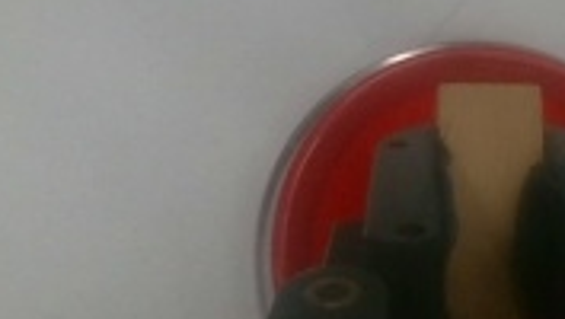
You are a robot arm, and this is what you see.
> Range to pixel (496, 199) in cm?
roughly 9.1 cm
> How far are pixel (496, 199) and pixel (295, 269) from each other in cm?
roughly 3.8 cm
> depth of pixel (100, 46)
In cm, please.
roughly 14.7 cm
